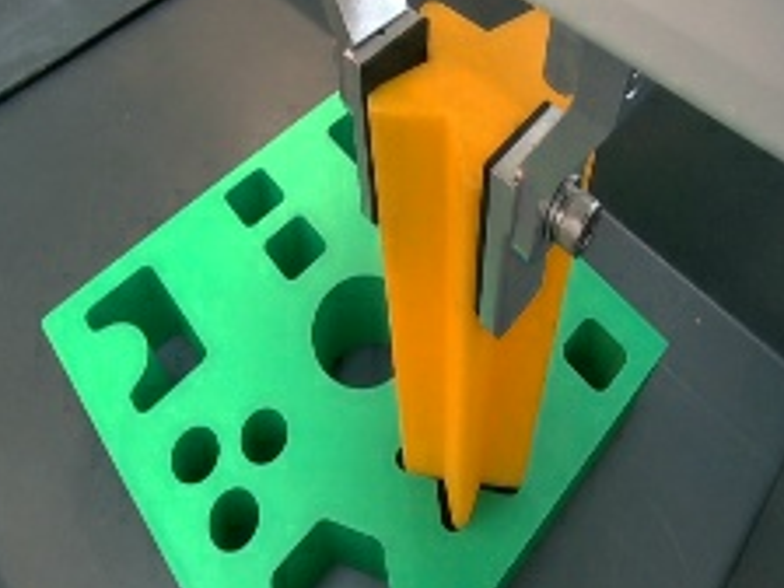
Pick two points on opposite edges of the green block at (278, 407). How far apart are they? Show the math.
Actual size ~ 24.3 cm
Edges: (103, 275), (505, 579)
Size in the image = sqrt((505 - 103)**2 + (579 - 275)**2) = 504 px
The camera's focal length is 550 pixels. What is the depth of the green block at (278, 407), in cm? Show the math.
Depth = focal length * actual size / size in the image = 550 * 24.3 / 504 = 26.5 cm
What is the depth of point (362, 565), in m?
0.28
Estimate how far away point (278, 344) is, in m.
0.28
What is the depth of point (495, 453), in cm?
20.6
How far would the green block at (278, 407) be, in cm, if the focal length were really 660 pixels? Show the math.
Depth = focal length * actual size / size in the image = 660 * 24.3 / 504 = 31.8 cm
